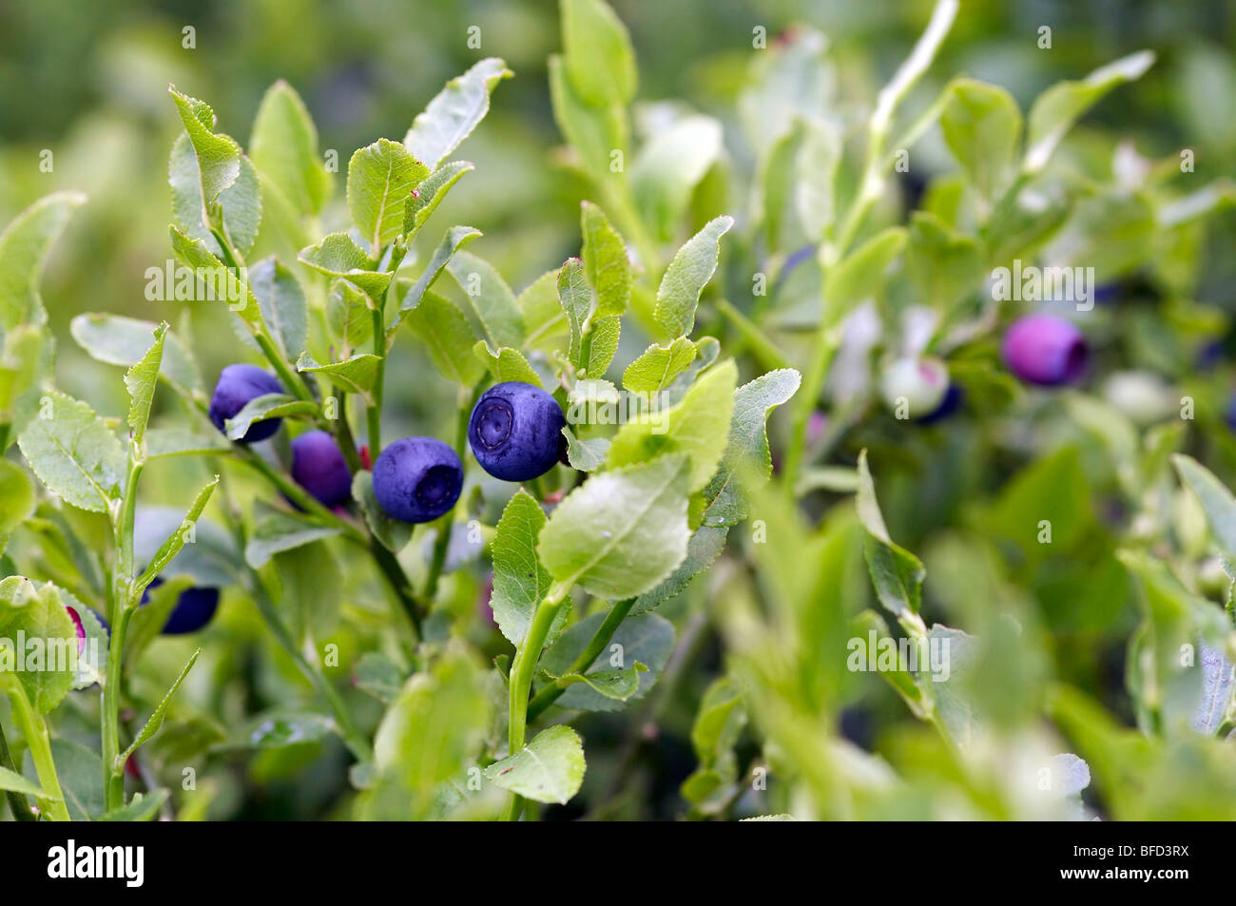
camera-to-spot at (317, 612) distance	6.5 in
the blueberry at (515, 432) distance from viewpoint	5.4 in
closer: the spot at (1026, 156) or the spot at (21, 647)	The spot at (21, 647)
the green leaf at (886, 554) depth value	5.6 in
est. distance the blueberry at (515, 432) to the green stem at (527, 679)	0.8 in
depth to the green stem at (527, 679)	5.2 in
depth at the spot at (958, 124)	7.1 in
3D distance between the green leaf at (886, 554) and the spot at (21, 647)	2.8 in
